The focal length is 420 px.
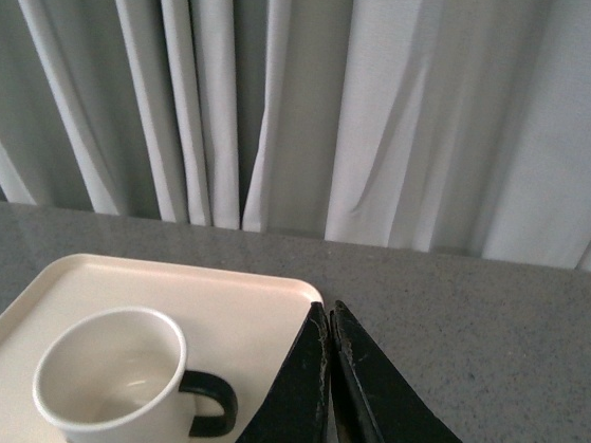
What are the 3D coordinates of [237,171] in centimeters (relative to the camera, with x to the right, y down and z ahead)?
(-6.7, -5.7, 48.7)

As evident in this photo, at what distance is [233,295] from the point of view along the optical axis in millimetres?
441

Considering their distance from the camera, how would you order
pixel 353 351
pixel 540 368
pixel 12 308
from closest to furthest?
pixel 353 351 < pixel 540 368 < pixel 12 308

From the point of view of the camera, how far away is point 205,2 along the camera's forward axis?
380mm

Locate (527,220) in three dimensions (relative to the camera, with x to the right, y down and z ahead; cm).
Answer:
(24.9, -0.1, 45.0)

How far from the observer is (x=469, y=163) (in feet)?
1.45

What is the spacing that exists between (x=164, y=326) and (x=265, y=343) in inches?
4.52

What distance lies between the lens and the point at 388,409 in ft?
0.21

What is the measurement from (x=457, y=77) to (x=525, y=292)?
0.24 meters

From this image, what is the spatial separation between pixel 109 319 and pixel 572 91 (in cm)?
42.1

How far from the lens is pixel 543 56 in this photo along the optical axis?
1.189ft

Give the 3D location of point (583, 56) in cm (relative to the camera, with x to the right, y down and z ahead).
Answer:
(23.6, -13.5, 34.2)

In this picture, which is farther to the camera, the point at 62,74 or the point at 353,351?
the point at 62,74

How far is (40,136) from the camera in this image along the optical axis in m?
0.55

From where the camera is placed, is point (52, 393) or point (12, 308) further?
point (12, 308)

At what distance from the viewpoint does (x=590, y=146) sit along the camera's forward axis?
0.38 meters

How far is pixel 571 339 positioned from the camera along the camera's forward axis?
15.68 inches

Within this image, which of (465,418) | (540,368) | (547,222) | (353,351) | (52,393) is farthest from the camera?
(547,222)

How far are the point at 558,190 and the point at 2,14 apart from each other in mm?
616

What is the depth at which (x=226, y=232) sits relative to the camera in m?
0.54

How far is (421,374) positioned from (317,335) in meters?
0.32

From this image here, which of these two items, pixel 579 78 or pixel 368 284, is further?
pixel 368 284

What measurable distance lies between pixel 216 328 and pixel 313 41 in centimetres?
28.5
